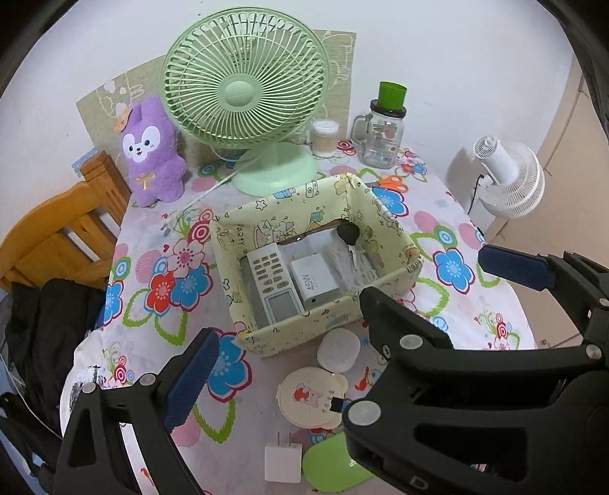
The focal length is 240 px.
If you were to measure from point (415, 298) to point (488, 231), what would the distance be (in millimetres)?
1276

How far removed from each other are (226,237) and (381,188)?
1.019ft

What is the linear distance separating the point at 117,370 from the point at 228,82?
16.30 inches

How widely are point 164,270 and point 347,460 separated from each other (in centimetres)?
37.5

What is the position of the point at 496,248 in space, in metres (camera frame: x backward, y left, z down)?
(-0.113, -0.122, -0.002)

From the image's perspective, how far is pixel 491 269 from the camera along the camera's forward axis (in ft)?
0.386

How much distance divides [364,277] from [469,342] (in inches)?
7.41

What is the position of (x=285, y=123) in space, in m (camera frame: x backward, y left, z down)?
(-0.282, 0.025, -0.167)

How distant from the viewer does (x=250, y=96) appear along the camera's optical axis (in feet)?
0.750

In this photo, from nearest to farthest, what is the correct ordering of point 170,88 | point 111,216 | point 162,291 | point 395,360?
1. point 395,360
2. point 170,88
3. point 162,291
4. point 111,216

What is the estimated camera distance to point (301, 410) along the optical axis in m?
0.215

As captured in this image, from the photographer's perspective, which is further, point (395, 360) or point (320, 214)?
point (320, 214)

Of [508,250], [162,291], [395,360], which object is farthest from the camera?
[162,291]

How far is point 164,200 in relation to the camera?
1.379ft

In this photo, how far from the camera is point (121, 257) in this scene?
349mm

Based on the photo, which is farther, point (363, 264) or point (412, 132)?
point (412, 132)

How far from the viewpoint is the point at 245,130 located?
276mm

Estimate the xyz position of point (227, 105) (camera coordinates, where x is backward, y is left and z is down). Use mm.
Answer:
(-235, 92, -172)

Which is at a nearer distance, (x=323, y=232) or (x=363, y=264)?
(x=363, y=264)

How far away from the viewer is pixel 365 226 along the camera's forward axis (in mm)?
305

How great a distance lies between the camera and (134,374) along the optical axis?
0.761 ft

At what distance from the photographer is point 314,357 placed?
0.260 m

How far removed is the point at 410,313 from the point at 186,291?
1.048 feet
